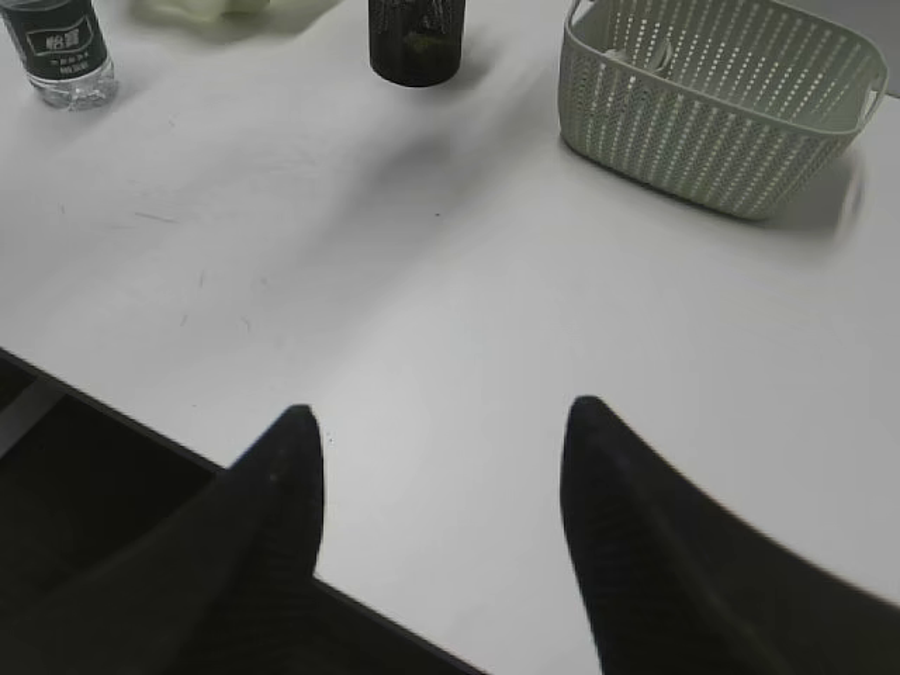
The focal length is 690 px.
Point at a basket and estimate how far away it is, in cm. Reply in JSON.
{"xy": [717, 101], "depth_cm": 42.5}
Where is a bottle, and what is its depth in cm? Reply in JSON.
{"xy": [58, 35], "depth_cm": 46.8}
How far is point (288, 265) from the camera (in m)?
0.438
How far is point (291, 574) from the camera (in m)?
0.100
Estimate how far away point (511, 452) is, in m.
0.369
